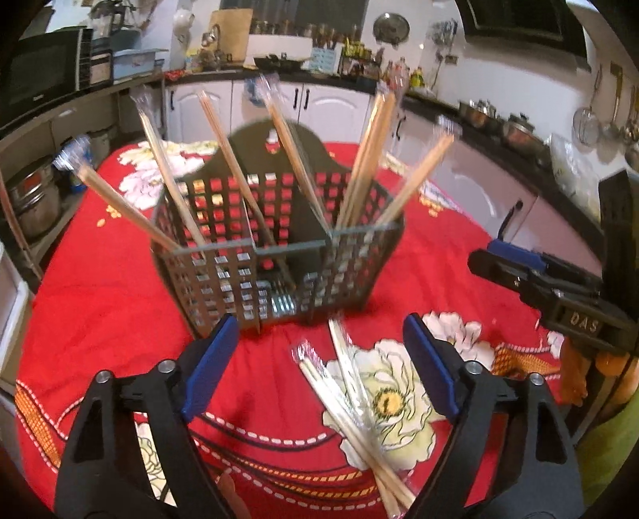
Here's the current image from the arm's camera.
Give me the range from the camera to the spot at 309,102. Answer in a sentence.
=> Looking through the camera, the spot at 309,102 is about 1235mm away.
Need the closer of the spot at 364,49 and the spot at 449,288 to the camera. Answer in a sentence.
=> The nearer to the camera, of the spot at 364,49 and the spot at 449,288, is the spot at 449,288.
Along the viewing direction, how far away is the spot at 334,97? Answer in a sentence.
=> In this image, the depth of the spot at 334,97 is roughly 1229mm.
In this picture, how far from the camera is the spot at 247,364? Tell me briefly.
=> The spot at 247,364 lies at roughly 181mm from the camera.
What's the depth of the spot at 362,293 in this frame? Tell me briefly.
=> The spot at 362,293 lies at roughly 231mm from the camera.
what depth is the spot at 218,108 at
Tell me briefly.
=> From the lens, the spot at 218,108 is about 1164mm away.
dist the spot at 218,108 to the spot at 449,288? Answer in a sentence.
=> Measured in 3D, the distance from the spot at 218,108 to the spot at 449,288 is 1462mm.
